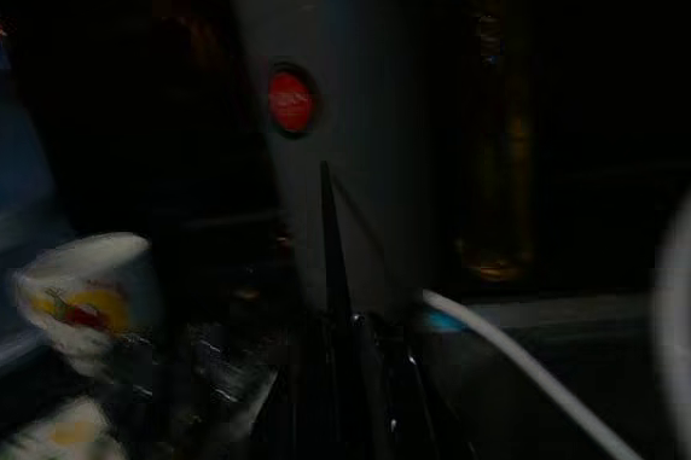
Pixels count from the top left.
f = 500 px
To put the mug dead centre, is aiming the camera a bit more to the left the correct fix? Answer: yes
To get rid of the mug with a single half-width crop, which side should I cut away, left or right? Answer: left
